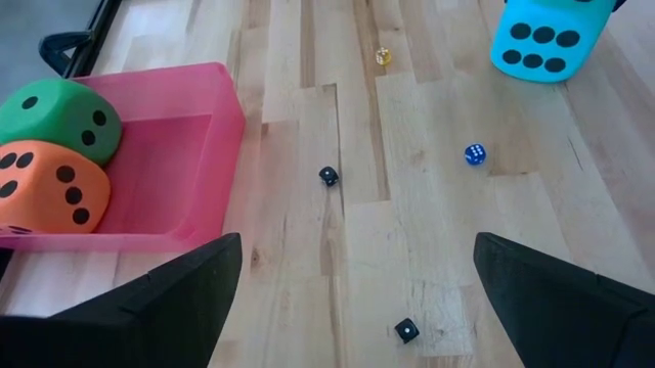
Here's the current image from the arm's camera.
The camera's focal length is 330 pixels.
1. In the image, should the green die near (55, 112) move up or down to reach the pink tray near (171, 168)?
down
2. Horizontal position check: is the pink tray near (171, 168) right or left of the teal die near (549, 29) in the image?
left
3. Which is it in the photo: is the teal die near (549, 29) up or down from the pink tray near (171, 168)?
up
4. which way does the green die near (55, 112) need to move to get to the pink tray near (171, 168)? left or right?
right
